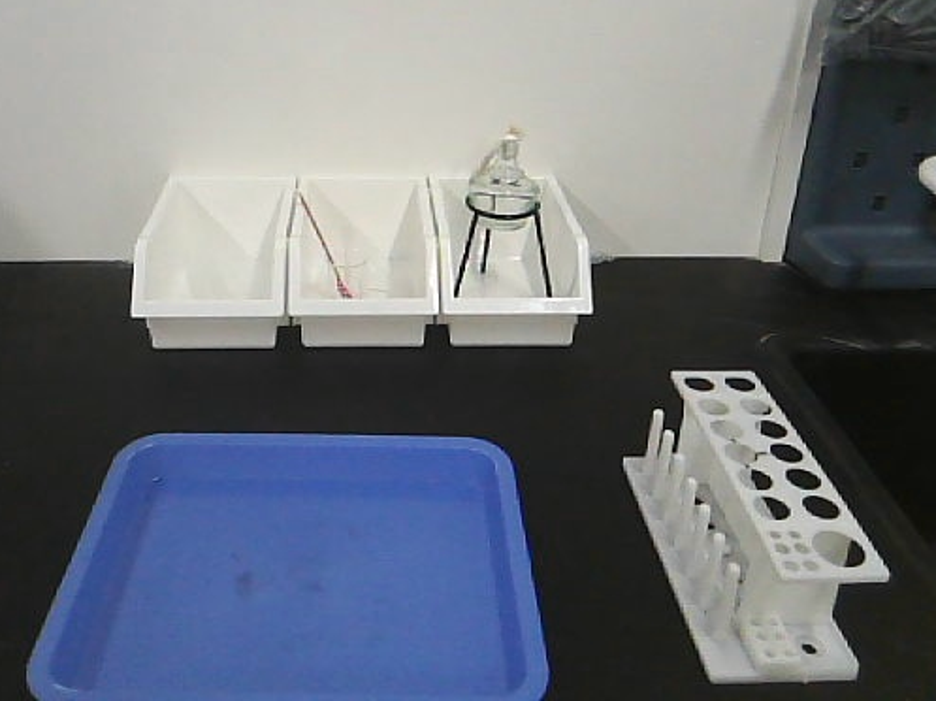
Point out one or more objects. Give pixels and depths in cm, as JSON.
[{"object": "glass alcohol lamp", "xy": [498, 193], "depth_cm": 102.7}, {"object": "blue plastic tray", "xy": [191, 547], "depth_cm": 72.7}, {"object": "white lab faucet", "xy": [935, 170], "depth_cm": 95.3}, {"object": "blue-grey pegboard drying rack", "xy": [899, 85], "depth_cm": 106.2}, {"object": "white test tube rack", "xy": [761, 534], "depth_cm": 61.3}, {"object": "small beaker in bin", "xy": [341, 276], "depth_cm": 107.1}]
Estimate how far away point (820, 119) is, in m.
1.075
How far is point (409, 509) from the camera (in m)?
0.768
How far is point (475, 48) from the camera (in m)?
1.064
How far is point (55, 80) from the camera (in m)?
1.077
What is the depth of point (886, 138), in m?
1.078
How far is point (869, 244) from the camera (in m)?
1.113
